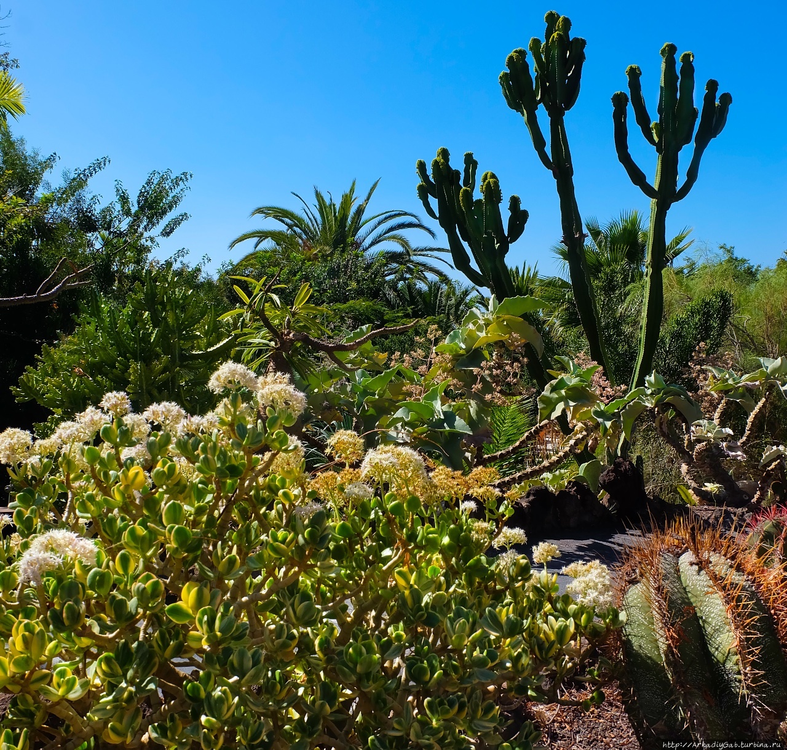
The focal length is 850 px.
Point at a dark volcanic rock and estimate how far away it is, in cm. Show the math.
Pixel: (559, 509)
Endpoints: (514, 512), (605, 506)
Apparent size = √((605 - 514)² + (512 - 506)²) = 91 px
Physical size ≈ 41.5 cm
Distance from the camera = focal length · physical size / apparent size = 850 · 41.5 / 91 = 387.6 cm
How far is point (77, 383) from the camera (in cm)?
372.2
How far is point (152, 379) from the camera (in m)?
3.719
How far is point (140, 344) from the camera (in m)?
3.811
